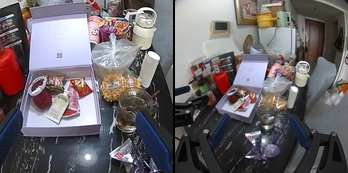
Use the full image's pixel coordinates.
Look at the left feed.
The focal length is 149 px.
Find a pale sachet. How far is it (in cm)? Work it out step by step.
Pixel: (57, 109)
Edges: (51, 120), (67, 90)
Span in pixels = √((67 - 51)² + (120 - 90)²) = 34 px
True span ≈ 10.4 cm
Depth = focal length · true span / span in pixels = 149 · 10.4 / 34 = 45.6 cm
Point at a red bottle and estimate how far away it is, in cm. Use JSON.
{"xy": [5, 71], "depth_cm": 43.3}
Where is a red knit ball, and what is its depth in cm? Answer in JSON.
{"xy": [42, 101], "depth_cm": 42.3}
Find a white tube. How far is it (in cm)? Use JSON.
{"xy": [149, 69], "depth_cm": 43.6}
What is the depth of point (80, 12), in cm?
56.7
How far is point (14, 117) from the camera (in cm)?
9.8
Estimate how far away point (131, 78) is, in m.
0.460
